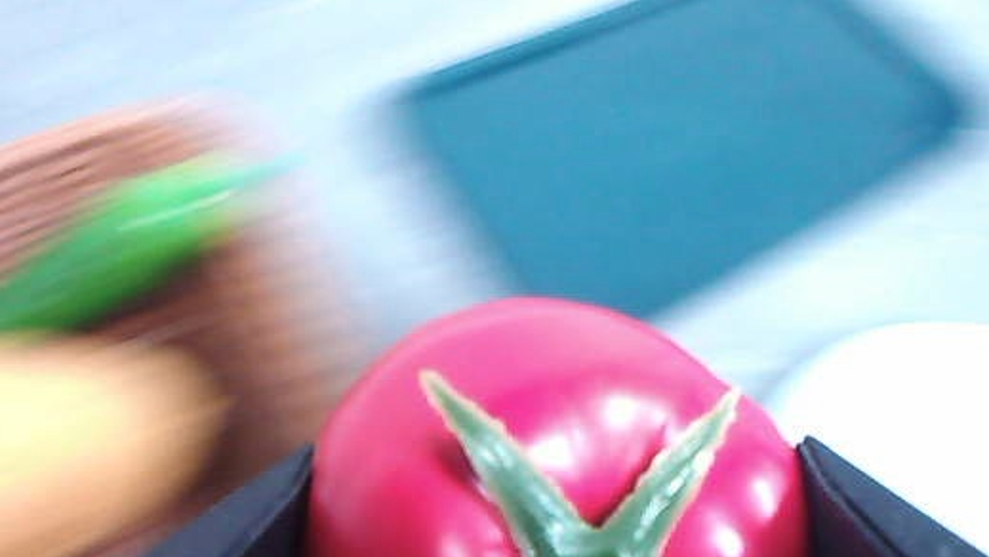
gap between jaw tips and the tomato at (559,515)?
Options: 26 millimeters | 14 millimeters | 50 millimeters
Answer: 26 millimeters
